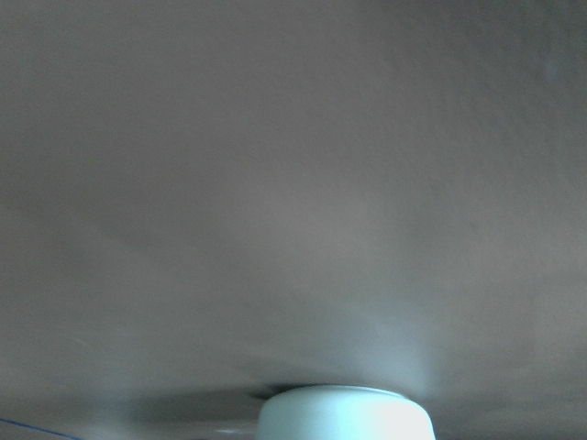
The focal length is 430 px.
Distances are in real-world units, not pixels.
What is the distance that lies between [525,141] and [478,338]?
0.060 meters

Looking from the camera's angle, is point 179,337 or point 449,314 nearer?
point 449,314

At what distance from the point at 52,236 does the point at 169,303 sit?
0.091ft

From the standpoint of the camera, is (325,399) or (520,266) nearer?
(520,266)

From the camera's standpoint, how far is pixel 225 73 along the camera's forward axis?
0.041 m

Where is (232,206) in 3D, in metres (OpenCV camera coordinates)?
(-0.009, -0.002, 0.059)

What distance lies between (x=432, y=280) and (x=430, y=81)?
0.136 feet

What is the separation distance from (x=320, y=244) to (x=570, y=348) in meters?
0.069

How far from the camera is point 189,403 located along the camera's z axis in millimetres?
172

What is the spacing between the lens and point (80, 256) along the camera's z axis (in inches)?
2.95

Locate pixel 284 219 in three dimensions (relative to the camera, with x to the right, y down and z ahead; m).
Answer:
(-0.001, 0.000, 0.061)

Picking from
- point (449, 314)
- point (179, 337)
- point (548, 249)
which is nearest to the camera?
point (548, 249)

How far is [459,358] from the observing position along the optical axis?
10.4cm

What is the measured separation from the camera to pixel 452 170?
1.98 inches

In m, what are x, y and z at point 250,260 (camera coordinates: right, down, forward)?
(-0.007, 0.006, 0.072)

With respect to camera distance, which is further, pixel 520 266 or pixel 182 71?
pixel 520 266

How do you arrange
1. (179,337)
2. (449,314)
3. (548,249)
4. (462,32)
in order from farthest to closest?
(179,337) → (449,314) → (548,249) → (462,32)

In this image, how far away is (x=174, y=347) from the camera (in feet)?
0.372

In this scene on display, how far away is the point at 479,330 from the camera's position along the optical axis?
89mm

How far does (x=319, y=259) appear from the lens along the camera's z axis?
70mm

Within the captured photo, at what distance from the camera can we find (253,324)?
9.5 cm

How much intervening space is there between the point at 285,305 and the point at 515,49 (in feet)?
0.202

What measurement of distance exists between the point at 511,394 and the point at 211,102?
128 mm
